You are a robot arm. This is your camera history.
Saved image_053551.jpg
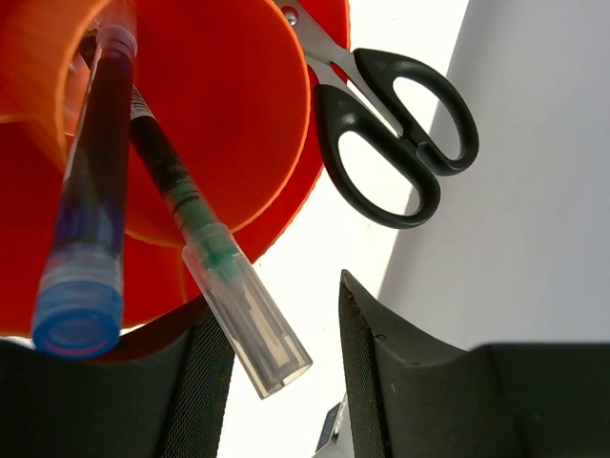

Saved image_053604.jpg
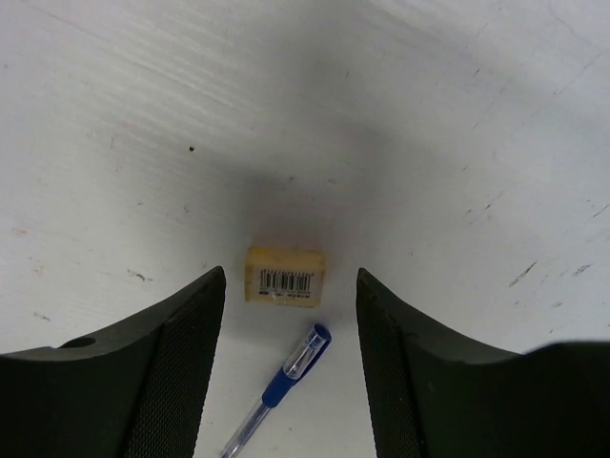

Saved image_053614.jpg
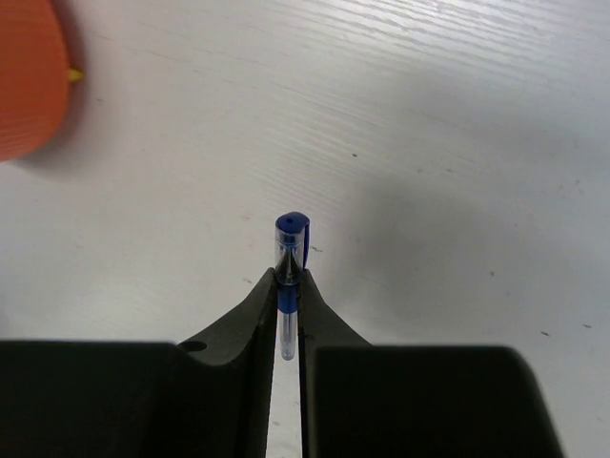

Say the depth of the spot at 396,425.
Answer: Roughly 3.0 cm.
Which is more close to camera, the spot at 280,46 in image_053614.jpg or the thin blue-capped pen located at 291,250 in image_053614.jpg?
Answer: The thin blue-capped pen located at 291,250 in image_053614.jpg is nearer the lens.
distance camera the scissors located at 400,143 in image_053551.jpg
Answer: 13.4 cm.
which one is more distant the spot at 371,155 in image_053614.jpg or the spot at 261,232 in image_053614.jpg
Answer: The spot at 261,232 in image_053614.jpg is the farther one.
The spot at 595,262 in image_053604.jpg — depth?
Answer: Estimated at 16.0 cm.
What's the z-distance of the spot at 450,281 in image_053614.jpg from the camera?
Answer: 23.3 cm from the camera.
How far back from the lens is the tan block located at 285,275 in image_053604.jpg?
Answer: Close to 15.2 cm.
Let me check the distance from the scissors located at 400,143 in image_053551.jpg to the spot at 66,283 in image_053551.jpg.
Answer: Looks like 11.3 cm.
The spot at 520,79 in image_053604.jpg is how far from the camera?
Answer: 12.0 cm.
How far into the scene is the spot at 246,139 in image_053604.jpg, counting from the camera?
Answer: Its depth is about 13.2 cm.
